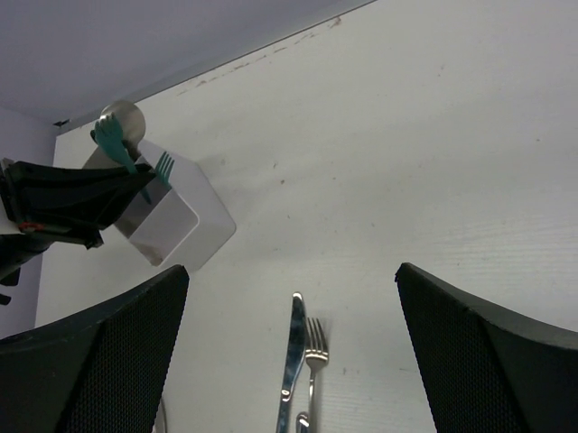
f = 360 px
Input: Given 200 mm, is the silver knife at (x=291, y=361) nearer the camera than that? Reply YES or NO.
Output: NO
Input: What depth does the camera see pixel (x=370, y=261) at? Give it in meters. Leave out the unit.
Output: 0.380
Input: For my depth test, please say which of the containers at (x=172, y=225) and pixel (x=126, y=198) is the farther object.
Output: containers at (x=172, y=225)
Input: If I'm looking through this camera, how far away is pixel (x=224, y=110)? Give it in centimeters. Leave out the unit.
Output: 52.5
